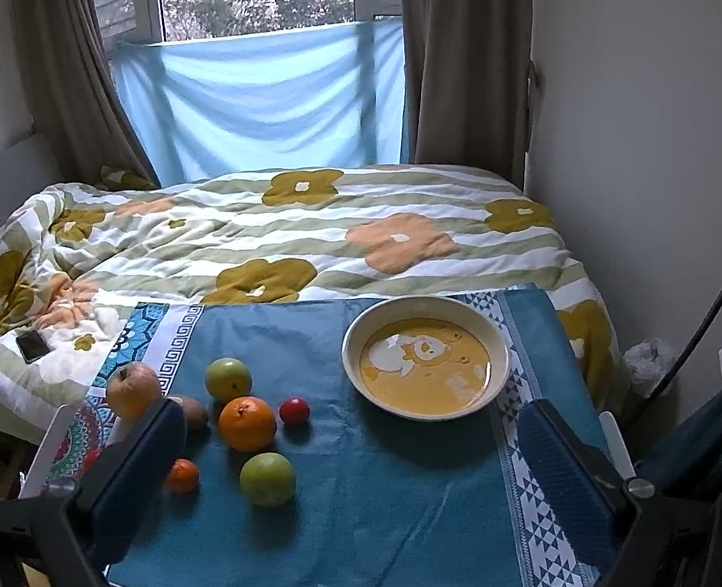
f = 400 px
Input: I want to know how far the yellow bowl @ [426, 357] is from the camera.
Output: 484 mm
Input: Are the camera and point [123, 264] separated by more than 700 mm? (Y/N)
Output: Y
Input: Tell me how far into the scene point [115, 153] sits, measured from the camera.
Output: 1510 mm
Input: Quick check: how far is point [377, 295] from the yellow bowl @ [426, 357]?
Output: 430 mm
